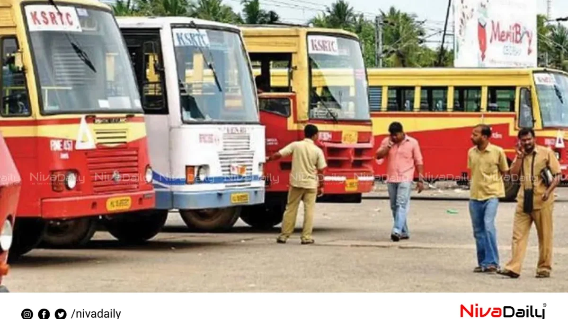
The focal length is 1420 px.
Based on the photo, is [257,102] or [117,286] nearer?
[117,286]

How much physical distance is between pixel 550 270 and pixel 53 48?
6.07m

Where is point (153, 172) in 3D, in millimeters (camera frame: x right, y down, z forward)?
(-1715, 168, 18656)

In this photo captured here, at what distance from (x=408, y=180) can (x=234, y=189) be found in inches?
115

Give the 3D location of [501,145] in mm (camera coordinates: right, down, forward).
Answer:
(5095, -333, 33344)

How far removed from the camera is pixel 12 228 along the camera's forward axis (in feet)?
26.3

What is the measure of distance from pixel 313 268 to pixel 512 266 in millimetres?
2349

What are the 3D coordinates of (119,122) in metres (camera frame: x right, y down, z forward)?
(-1.93, -0.43, 16.72)

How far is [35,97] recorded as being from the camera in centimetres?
1562

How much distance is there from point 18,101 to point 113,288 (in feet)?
9.40

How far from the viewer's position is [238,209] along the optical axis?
22.1 metres

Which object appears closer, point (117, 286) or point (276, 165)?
point (117, 286)

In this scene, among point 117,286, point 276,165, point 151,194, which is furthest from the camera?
point 276,165

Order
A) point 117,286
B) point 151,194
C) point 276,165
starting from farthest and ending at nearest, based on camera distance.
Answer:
point 276,165, point 151,194, point 117,286

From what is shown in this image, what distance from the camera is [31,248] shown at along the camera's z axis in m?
16.6

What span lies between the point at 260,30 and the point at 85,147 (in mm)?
7235

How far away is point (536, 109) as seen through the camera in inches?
1300

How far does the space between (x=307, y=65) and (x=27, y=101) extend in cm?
770

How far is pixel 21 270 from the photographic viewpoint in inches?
625

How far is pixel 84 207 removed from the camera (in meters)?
16.0

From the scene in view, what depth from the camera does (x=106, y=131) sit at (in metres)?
16.5

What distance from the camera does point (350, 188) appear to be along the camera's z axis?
2295cm

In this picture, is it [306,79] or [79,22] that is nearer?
[79,22]
